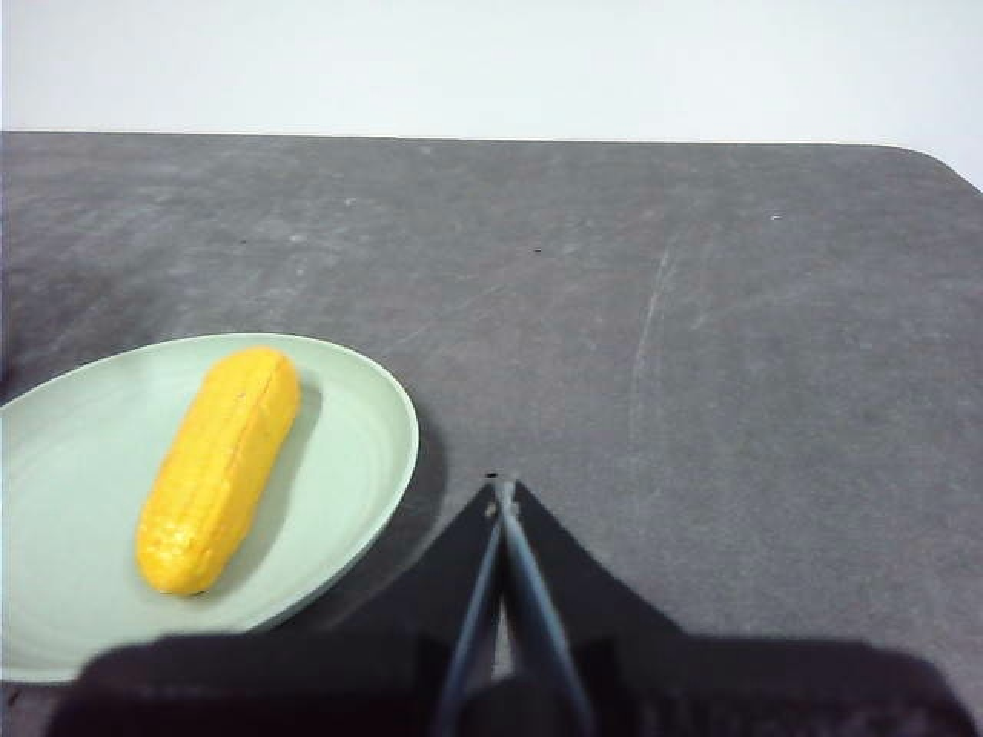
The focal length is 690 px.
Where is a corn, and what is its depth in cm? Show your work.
Pixel: (200, 507)
Endpoints: (169, 450), (261, 488)
Size in the image = √((261 - 169)² + (488 - 450)²) = 100 px
Actual size ≈ 3.7 cm
Distance = focal length · actual size / size in the image = 690 · 3.7 / 100 = 25.5 cm
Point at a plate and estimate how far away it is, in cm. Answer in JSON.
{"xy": [86, 436], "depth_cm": 32.5}
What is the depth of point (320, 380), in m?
0.35
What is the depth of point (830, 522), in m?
0.28
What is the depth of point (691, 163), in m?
0.68
